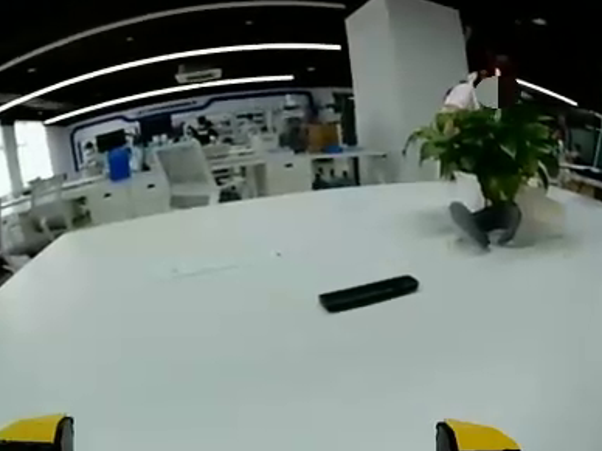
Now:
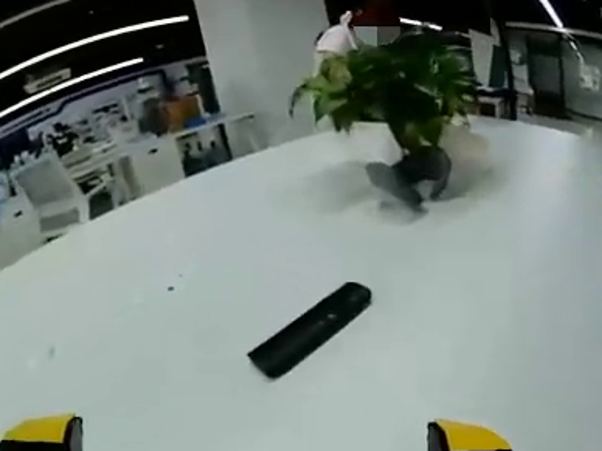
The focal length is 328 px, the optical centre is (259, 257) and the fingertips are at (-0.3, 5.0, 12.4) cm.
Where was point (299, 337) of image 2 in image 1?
[359, 295]
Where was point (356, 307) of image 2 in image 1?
[407, 289]
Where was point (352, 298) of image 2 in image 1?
[406, 284]
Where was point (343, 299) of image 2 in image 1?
[399, 283]
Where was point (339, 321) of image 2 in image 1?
[392, 293]
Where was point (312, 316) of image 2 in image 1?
[373, 287]
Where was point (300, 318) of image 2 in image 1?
[363, 285]
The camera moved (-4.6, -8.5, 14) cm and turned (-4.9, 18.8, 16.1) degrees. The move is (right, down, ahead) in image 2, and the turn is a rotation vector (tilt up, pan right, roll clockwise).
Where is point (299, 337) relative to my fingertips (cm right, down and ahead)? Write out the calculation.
Match in image 1: (359, 295)
Lens distortion: small
With the camera's turn undone = (359, 295) rotated by (4.9, -18.8, -16.1) degrees = (252, 253)
Shift in y = 253 − 337 = -84 px
Pixels from centre = 253 − 257 = -4 px
Depth = (focal length × move down − pixels from centre × move ahead) / shift = (328 × (-8.5) − (-4) × 14) / (-84) = (-2788 − (-56)) / (-84) = -2732 / (-84) = 32.5 cm
Right of the camera ≈ 4.1 cm
Down from the camera ≈ 8.1 cm
From the fingertips = (right, down, depth) − fingertips = (4.1, 8.1, 32.5) − (-0.3, 5.0, 12.4) = (4.4, 3.1, 20.1) cm
Would closing now pinch that exact spot? no
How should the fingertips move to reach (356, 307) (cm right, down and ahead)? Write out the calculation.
Match in image 1: (407, 289)
Lens distortion: small
With the camera's turn undone = (407, 289) rotated by (4.9, -18.8, -16.1) degrees = (291, 235)
Shift in y = 235 − 307 = -72 px
Pixels from centre = 235 − 257 = -22 px
Depth = (focal length × move down − pixels from centre × move ahead) / shift = (328 × (-8.5) − (-22) × 14) / (-72) = (-2788 − (-308)) / (-72) = -2480 / (-72) = 34.4 cm
Right of the camera ≈ 10.6 cm
Down from the camera ≈ 5.5 cm
From the fingertips = (right, down, depth) − fingertips = (10.6, 5.5, 34.4) − (-0.3, 5.0, 12.4) = (10.9, 0.5, 22.0) cm
Would closing now pinch that exact spot? no
